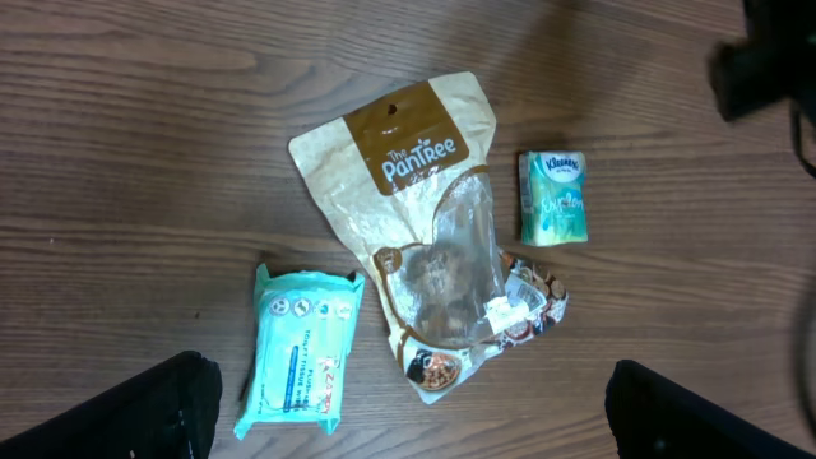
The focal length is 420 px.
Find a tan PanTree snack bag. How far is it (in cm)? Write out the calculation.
Position in the image: (389, 161)
Edge pixels: (376, 101), (493, 335)
Apparent size = √((493 - 376)² + (335 - 101)²) = 262 px
Physical size ≈ 19.0 cm
Distance = focal length × physical size / apparent size = 420 × 19.0 / 262 = 30.5 cm
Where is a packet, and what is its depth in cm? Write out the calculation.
Position in the image: (551, 170)
Edge pixels: (551, 152), (554, 244)
Apparent size = √((554 - 551)² + (244 - 152)²) = 92 px
Physical size ≈ 7.2 cm
Distance = focal length × physical size / apparent size = 420 × 7.2 / 92 = 32.9 cm
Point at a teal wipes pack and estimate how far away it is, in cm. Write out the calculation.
Position in the image: (307, 301)
Edge pixels: (289, 421), (311, 271)
Apparent size = √((311 - 289)² + (421 - 271)²) = 152 px
Physical size ≈ 10.9 cm
Distance = focal length × physical size / apparent size = 420 × 10.9 / 152 = 30.1 cm
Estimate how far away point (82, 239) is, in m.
0.27
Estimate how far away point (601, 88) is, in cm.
36.0
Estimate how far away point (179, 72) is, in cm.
26.9
